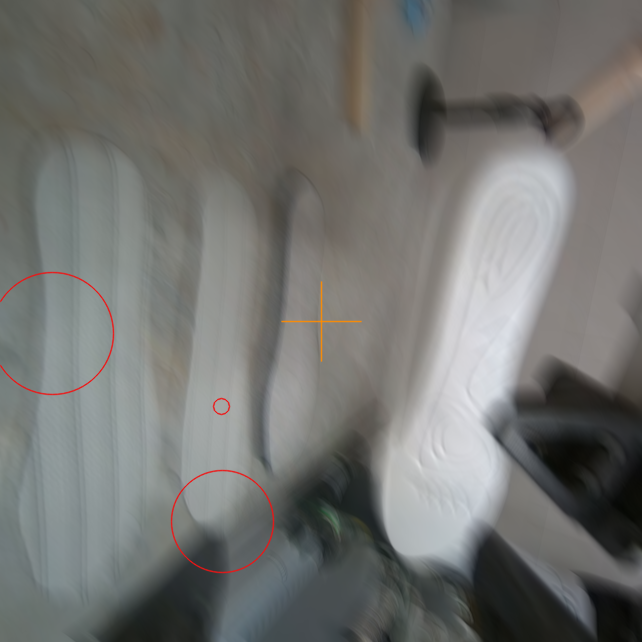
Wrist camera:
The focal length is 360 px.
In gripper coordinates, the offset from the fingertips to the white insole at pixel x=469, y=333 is 5.7 cm to the right, 1.4 cm up and 8.7 cm forward.
